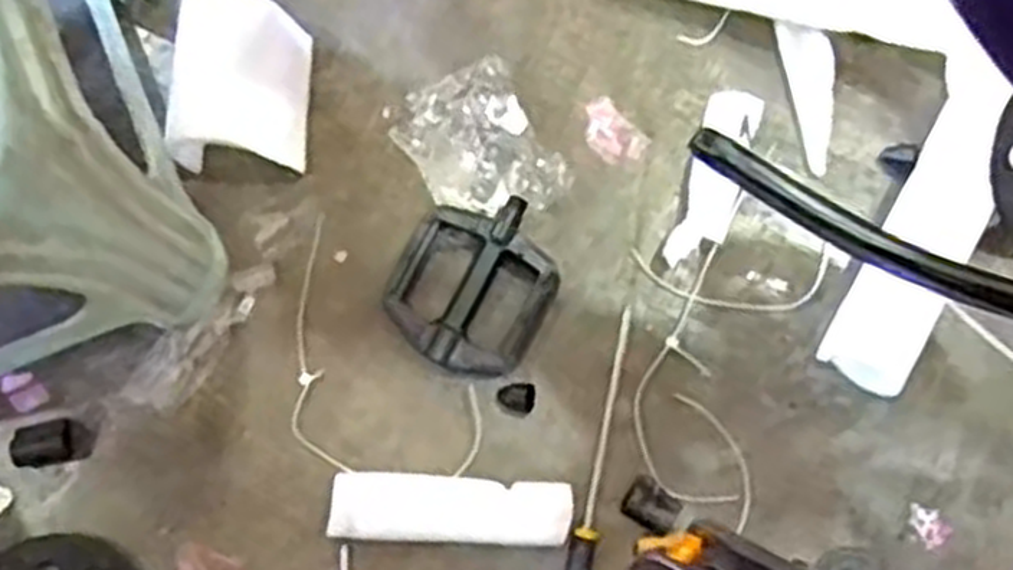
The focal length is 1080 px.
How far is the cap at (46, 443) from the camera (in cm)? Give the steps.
Edge pixels: (9, 452), (92, 434)
Actual size ~ 5.5 cm
Size in the image = sqrt((92 - 9)**2 + (452 - 434)**2) = 85 px
Distance from the camera = focal length * actual size / size in the image = 1080 * 5.5 / 85 = 69.9 cm
